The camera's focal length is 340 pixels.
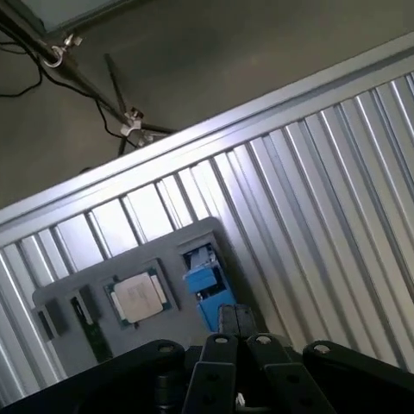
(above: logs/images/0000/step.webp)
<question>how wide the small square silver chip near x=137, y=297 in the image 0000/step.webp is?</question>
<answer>0.049 m.</answer>
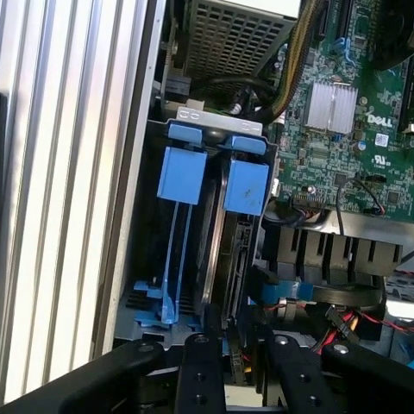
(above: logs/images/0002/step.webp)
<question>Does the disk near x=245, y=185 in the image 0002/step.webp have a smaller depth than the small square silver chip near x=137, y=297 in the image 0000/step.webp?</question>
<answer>Yes.</answer>
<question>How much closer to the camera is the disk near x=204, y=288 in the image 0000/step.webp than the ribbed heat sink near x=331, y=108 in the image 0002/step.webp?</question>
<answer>0.126 m.</answer>
